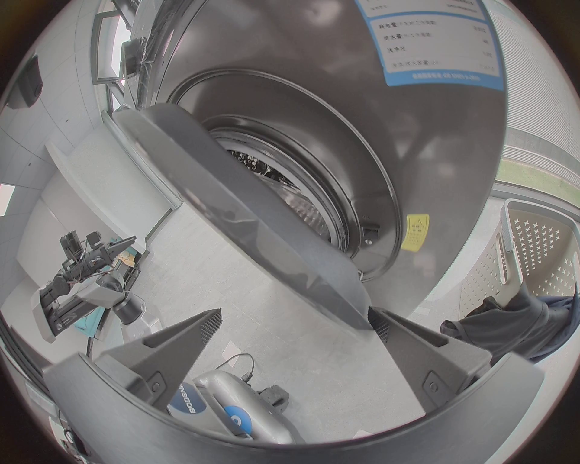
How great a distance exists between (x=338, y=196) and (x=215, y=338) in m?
0.882

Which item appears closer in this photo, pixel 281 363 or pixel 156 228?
pixel 281 363

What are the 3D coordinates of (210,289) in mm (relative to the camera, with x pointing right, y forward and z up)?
(-515, 920, -371)

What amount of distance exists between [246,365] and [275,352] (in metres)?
0.154

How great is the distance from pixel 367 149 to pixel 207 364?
0.982 meters

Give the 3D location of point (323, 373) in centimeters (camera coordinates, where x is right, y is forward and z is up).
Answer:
(11.3, 41.0, -47.3)

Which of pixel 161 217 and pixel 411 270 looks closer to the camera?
pixel 411 270

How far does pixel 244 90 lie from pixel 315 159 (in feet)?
0.268

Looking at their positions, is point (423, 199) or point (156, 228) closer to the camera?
point (423, 199)

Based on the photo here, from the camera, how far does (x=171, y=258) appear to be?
151.8 centimetres

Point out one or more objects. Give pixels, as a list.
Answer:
- beige laundry basket [534,242]

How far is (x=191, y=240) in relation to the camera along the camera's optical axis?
5.140 feet

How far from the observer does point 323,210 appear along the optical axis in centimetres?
17.5

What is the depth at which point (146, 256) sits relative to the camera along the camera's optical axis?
2.130 metres

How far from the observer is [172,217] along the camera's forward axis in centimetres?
272.4

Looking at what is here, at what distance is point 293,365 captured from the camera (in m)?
0.467

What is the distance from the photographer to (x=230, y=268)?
3.157 feet

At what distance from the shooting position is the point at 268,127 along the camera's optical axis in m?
0.121
